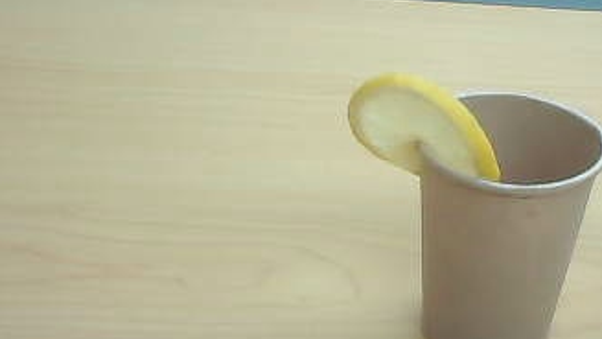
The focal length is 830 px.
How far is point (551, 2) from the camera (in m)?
0.733
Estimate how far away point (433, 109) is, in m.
0.279
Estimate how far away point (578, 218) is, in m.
0.309
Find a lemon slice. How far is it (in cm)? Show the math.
Position in the image: (398, 113)
Opposite edges: (352, 96), (495, 159)
Size in the image = √((495 - 352)² + (159 - 96)²) = 156 px
True size ≈ 5.6 cm
Distance = focal length · true size / size in the image = 830 · 5.6 / 156 = 29.8 cm
